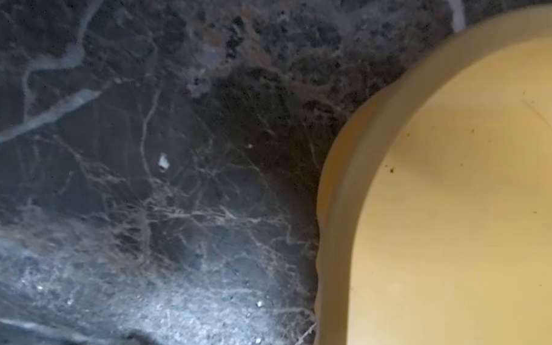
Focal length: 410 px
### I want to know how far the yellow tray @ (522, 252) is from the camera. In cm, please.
15.1 centimetres

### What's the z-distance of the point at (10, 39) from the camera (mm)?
131 millimetres

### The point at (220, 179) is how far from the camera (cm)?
14.1 centimetres

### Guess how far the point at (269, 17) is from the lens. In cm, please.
13.5 centimetres

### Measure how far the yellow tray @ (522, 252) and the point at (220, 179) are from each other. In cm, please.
12.2 centimetres

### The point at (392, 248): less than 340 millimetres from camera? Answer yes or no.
Yes

